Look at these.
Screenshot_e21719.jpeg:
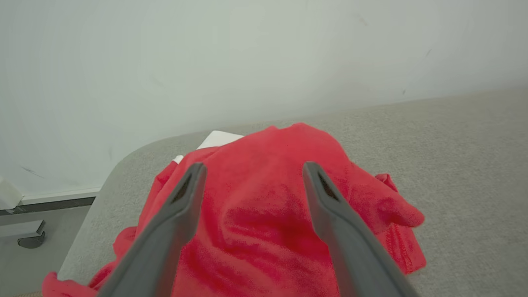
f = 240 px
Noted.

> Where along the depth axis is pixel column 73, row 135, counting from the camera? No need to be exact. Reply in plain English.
57 cm from the camera.
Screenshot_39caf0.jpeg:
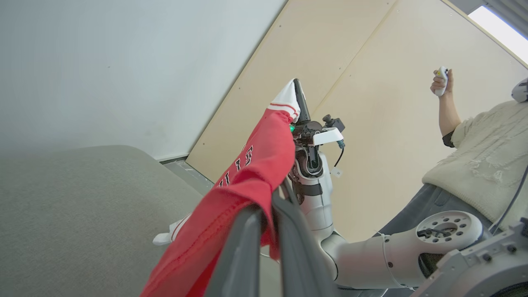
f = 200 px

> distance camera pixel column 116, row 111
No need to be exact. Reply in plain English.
73 cm or so.
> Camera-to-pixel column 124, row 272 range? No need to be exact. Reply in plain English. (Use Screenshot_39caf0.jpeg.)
I'd say 35 cm.
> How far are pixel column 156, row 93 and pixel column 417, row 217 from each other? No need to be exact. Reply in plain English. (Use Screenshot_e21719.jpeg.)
Straight line: 51 cm.
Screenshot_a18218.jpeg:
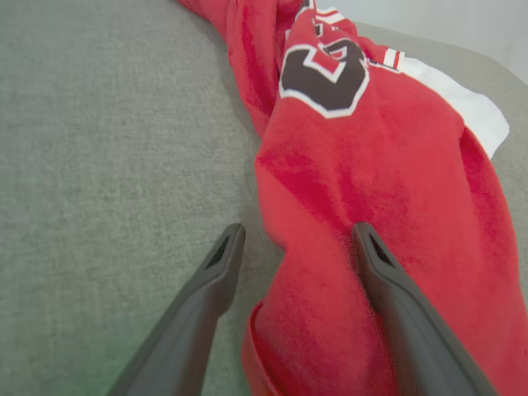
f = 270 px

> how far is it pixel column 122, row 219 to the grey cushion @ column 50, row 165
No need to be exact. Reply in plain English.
approx 4 cm
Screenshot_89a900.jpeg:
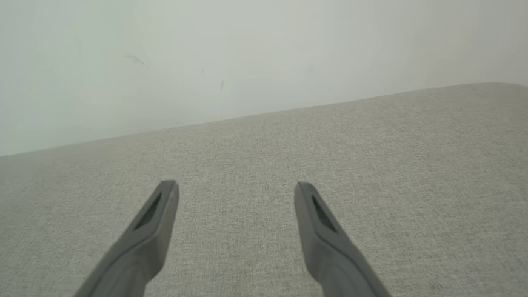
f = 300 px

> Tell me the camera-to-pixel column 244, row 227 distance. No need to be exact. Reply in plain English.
22 cm.
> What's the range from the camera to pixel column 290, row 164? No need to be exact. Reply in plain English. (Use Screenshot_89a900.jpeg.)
29 cm from the camera.
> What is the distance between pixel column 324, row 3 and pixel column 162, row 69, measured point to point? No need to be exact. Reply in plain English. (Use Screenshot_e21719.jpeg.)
Close to 33 cm.
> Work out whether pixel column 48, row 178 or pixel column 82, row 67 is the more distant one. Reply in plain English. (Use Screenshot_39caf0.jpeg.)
Pixel column 82, row 67 lies farther out.
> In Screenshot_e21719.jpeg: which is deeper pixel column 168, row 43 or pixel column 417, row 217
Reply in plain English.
Pixel column 168, row 43 is farther.
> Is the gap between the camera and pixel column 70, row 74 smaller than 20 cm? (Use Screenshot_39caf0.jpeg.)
Nope
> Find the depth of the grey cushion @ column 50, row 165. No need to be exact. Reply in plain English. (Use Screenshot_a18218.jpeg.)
Roughly 11 cm.
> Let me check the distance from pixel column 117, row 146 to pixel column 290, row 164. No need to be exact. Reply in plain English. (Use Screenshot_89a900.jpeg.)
approx 25 cm
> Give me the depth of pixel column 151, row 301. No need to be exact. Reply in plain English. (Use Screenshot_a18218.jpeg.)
Somewhere near 9 cm.
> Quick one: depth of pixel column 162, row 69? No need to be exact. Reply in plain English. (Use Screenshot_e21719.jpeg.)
The depth is 48 cm.
